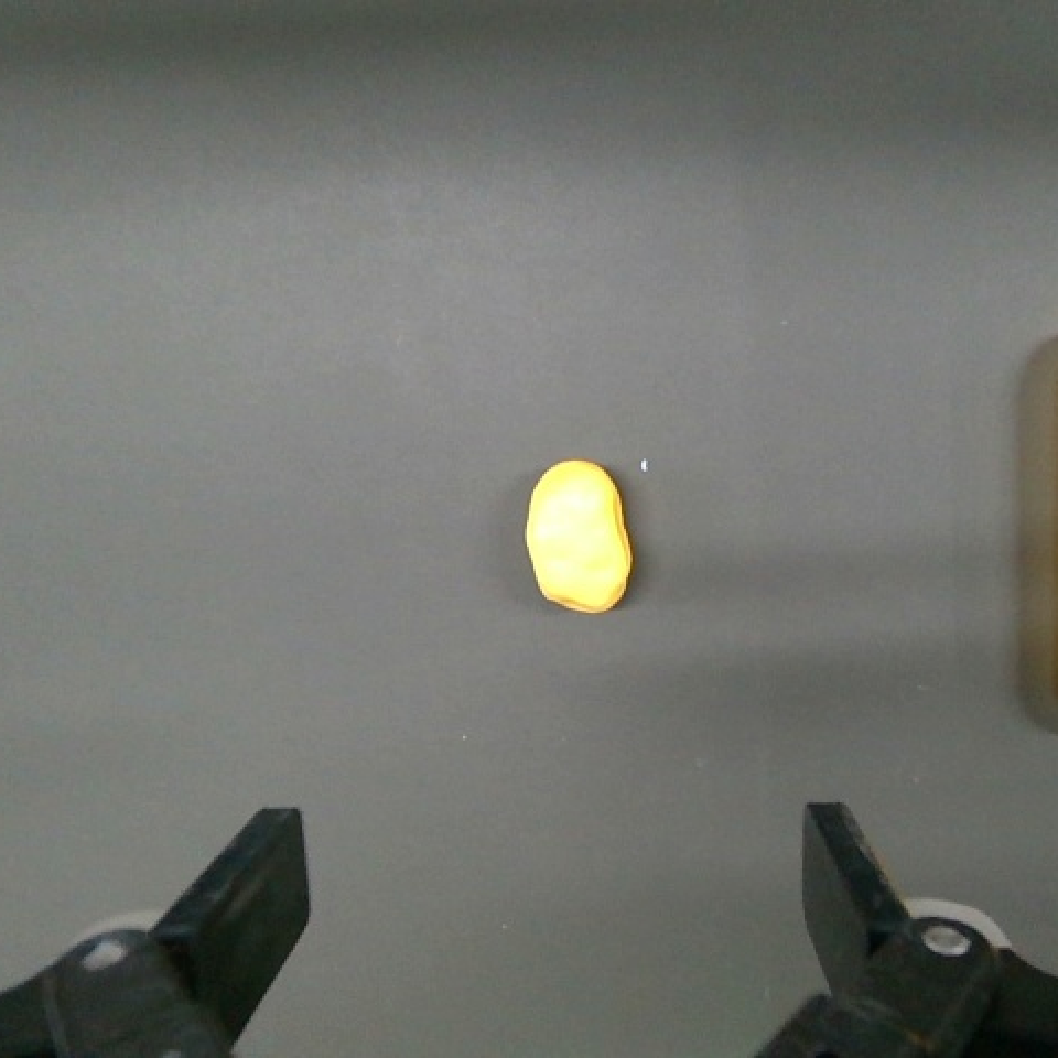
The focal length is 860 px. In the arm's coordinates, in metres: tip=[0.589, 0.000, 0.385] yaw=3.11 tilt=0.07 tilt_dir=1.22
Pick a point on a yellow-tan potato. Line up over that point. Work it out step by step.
Yellow-tan potato: at (578, 536)
Spot straight below the gripper: (606, 551)
Error right in the image ≈ -0.016 m
Error up in the image ≈ 0.010 m
Image right, in the arm's axes = (cos(yaw), sin(yaw)) = (cos(3.11), sin(3.11)) = (-1.000, 0.032)
Image up, in the arm's axes = (-sin(yaw), cos(yaw)) = (-0.032, -1.000)
Move = error right × image right + error up × image up = -0.016 × (-1.000, 0.032) + 0.010 × (-0.032, -1.000) = (0.016, -0.011) m
Goal = tip + move = (0.589, 0.000) + (0.016, -0.011) = (0.605, -0.011) m
Distance to move = √(0.016² + (-0.011)²) = 0.019 m
Lined up before the move (within 0.02 m)? 0.019 < 0.02, so yes
